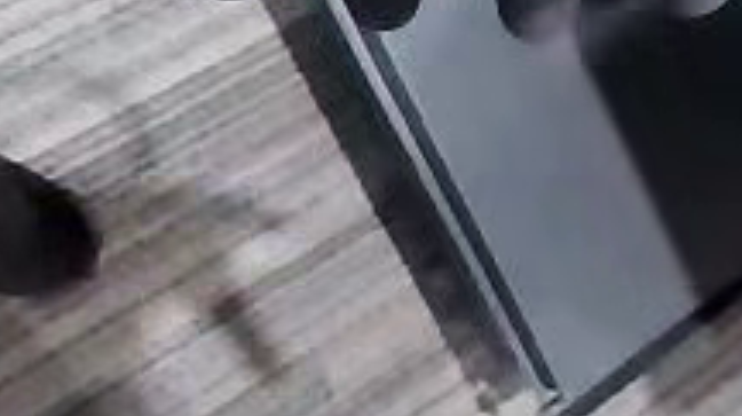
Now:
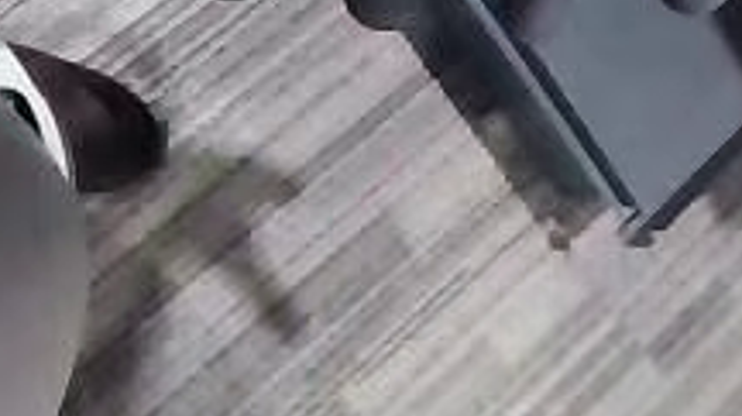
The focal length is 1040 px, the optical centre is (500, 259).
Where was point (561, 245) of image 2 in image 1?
[489, 408]
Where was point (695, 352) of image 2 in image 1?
out of view
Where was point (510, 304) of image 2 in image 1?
out of view
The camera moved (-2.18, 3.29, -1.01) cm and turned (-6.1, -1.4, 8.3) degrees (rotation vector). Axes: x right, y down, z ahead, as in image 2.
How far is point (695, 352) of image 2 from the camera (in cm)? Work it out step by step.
In image 1: out of view, so can't triangulate
Depth by eye ≈ 72.5 cm
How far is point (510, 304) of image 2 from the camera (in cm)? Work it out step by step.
In image 1: out of view, so can't triangulate
Depth by eye ≈ 66.5 cm
